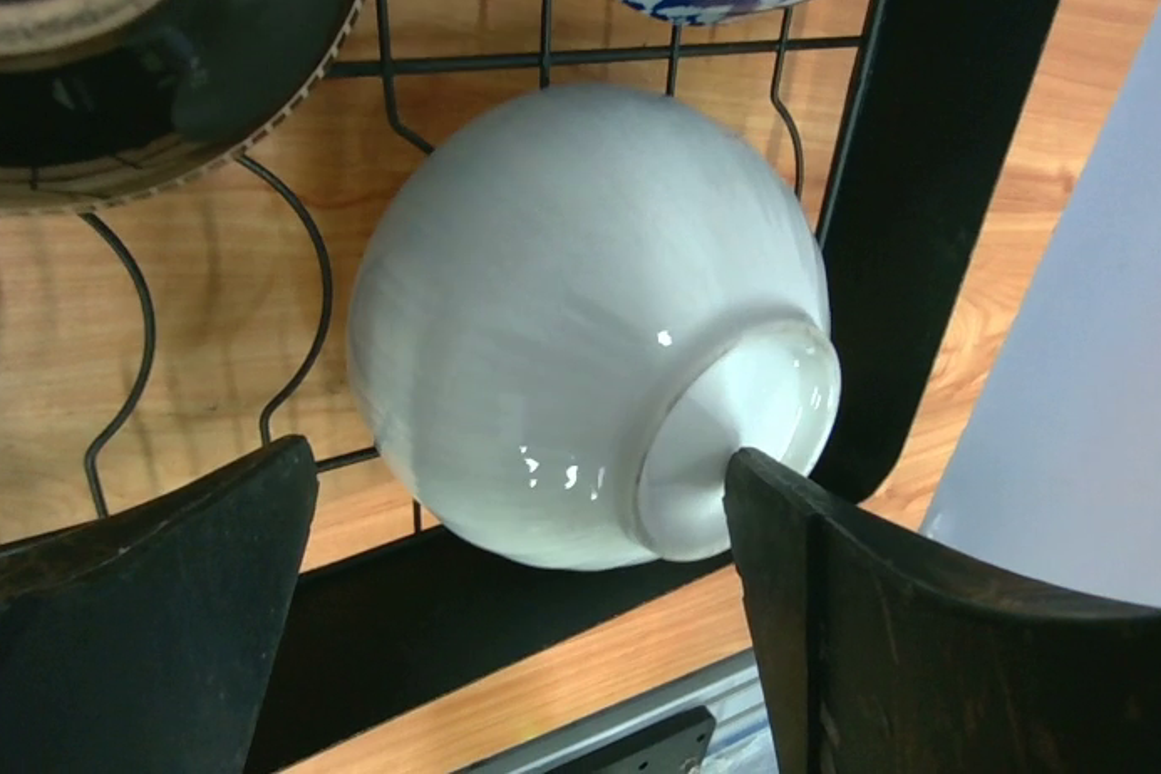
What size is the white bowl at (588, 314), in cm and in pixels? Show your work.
Actual size ≈ 10.0 cm
Edge pixels: (427, 505), (768, 164)
Apparent size = √((768 − 427)² + (505 − 164)²) = 482 px
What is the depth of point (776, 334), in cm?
13.5
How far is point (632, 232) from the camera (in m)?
0.128
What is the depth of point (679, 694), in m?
0.373
